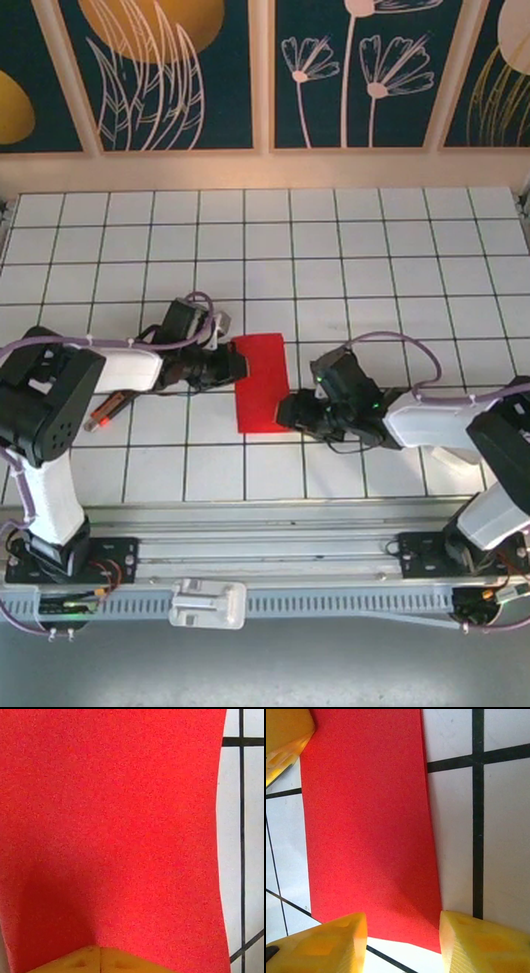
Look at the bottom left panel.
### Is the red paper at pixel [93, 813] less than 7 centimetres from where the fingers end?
Yes.

